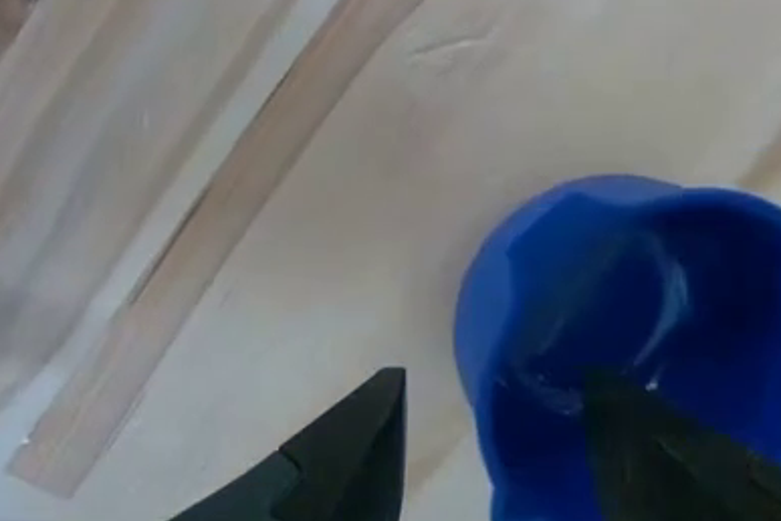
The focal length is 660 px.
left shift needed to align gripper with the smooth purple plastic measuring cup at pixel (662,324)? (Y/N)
N
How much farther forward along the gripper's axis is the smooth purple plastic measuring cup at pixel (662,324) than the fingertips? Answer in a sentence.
In the gripper's forward direction, the gap from the tips to the smooth purple plastic measuring cup at pixel (662,324) measures 2.1 in.
